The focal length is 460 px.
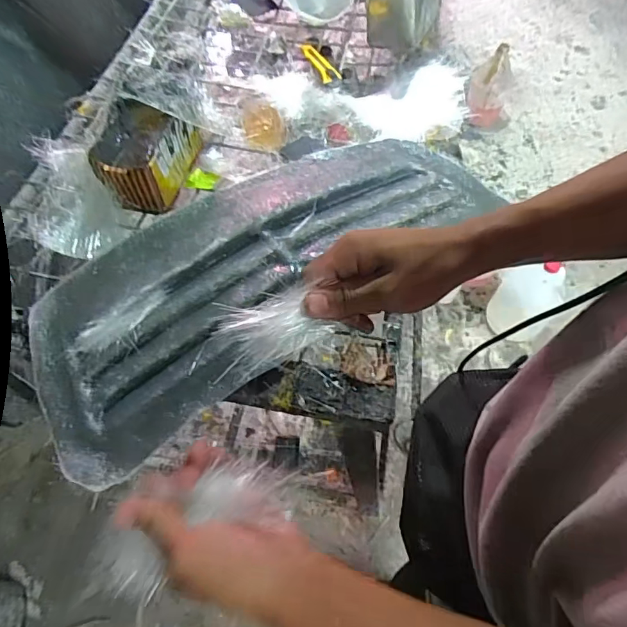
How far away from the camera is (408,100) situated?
0.830 metres

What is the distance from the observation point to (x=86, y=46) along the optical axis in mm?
1556

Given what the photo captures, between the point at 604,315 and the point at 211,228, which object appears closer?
the point at 604,315

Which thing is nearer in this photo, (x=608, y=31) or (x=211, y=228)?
(x=211, y=228)

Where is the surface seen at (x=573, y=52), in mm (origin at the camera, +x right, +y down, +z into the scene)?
(1135, -1141, 2017)

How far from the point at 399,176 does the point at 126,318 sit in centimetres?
44.3

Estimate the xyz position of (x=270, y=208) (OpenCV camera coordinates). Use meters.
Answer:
(-0.059, -0.145, 0.634)

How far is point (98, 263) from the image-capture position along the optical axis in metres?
0.603

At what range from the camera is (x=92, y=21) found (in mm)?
1572

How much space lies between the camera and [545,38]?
6.728 feet

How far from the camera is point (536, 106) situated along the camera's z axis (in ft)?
6.095

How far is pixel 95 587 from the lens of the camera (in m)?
1.208

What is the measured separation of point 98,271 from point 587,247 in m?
0.542

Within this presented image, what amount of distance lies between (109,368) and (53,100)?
4.336ft

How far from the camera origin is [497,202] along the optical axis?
68.9 cm

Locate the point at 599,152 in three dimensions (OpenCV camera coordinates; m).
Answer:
(1.075, -0.603, 1.734)

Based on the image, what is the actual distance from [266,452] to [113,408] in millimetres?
787

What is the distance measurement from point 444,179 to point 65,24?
1467mm

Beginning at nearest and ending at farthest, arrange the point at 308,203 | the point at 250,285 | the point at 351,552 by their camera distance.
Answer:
the point at 250,285
the point at 308,203
the point at 351,552

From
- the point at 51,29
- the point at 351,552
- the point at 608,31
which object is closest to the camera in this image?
the point at 351,552

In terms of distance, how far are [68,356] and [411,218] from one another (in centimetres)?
48.2

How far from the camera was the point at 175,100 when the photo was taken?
0.645 meters
